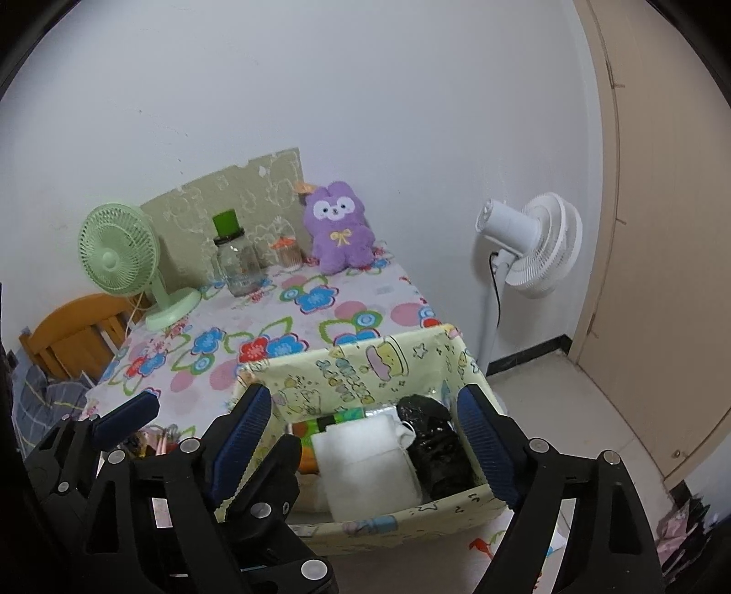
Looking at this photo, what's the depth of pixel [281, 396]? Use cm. 25.4 cm.
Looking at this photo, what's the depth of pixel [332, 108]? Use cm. 52.9 cm.
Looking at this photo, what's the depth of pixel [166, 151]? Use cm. 48.6 cm.
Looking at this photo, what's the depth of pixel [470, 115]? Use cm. 57.5 cm.
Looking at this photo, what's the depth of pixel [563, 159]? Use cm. 65.9 cm.
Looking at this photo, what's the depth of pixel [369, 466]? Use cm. 18.8 cm.
